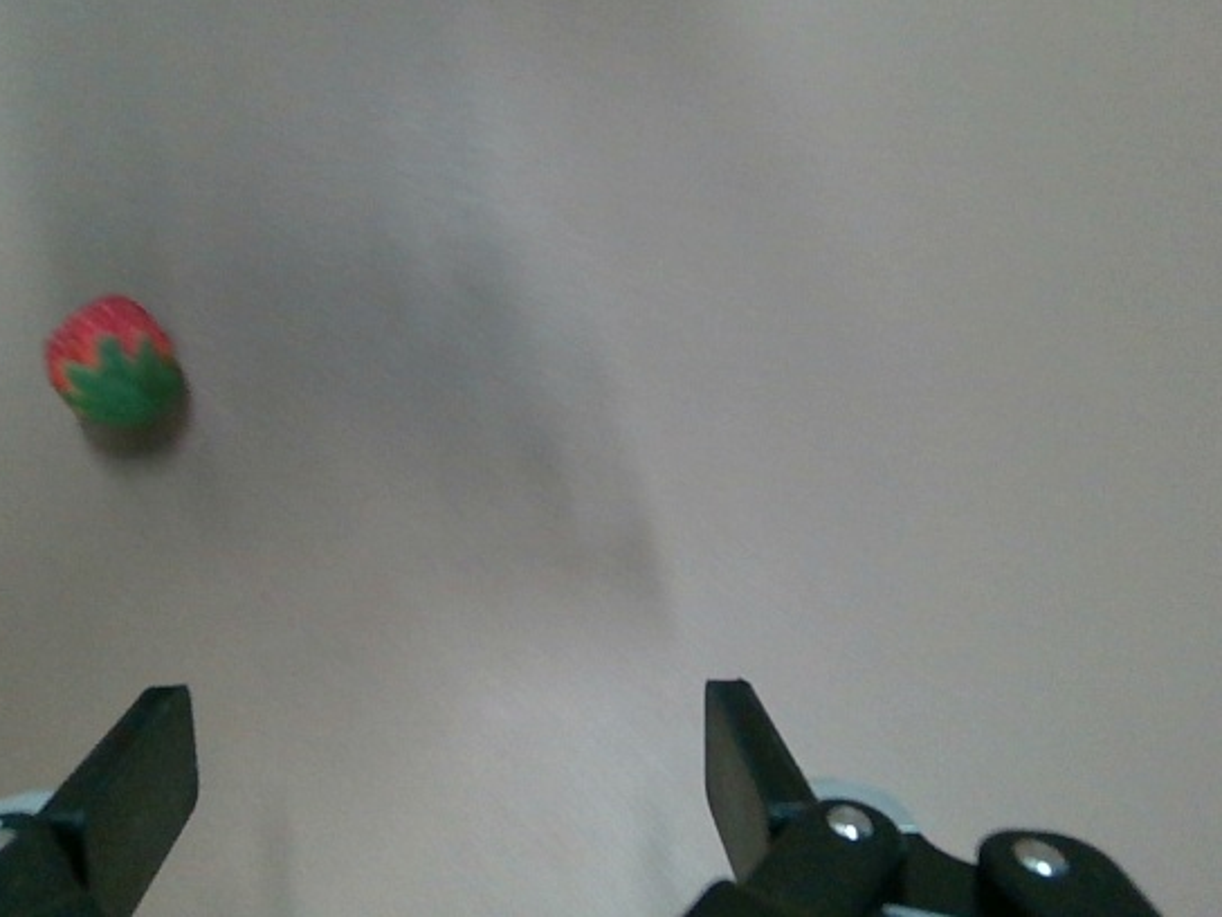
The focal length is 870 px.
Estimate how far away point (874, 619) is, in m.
0.231
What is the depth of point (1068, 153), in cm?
25.7
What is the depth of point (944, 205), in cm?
25.3
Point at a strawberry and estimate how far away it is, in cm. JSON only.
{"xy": [111, 360], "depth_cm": 21.5}
